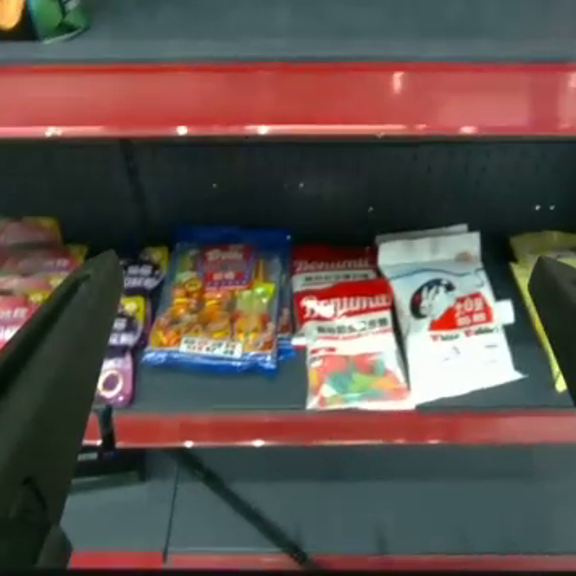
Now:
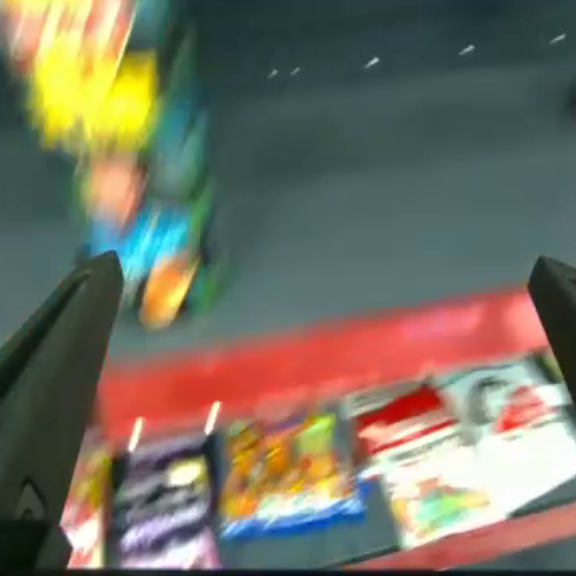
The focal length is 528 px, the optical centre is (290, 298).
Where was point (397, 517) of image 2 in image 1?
[311, 383]
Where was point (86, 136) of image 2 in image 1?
out of view
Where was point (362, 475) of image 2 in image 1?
[290, 341]
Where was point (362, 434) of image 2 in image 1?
[299, 303]
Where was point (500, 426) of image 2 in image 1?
[437, 324]
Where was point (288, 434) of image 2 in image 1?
[227, 291]
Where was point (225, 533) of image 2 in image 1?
[145, 357]
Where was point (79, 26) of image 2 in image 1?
out of view
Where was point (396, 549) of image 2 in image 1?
[299, 409]
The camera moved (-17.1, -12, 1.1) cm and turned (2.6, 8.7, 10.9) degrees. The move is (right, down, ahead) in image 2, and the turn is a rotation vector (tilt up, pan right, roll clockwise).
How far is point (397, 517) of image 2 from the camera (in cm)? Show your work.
Match in image 1: (311, 383)
Lens distortion: small
Without the rotation = (311, 383) rotated by (-2.6, -8.7, -10.9) degrees = (249, 410)
Parallax in x = 249 - 397 = -148 px
Pixels from centre = 249 - 290 = -41 px
Depth = (focal length · move right - pixels from centre · move ahead) / parallax = (528 · (-17.1) - (-41) · 1.1) / (-148) = (-9028.8 - (-45.1)) / (-148) = -8983.7 / (-148) = 60.7 cm
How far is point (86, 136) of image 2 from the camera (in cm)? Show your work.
Match in image 1: out of view, so can't triangulate
Estimated depth ≈ 20.2 cm
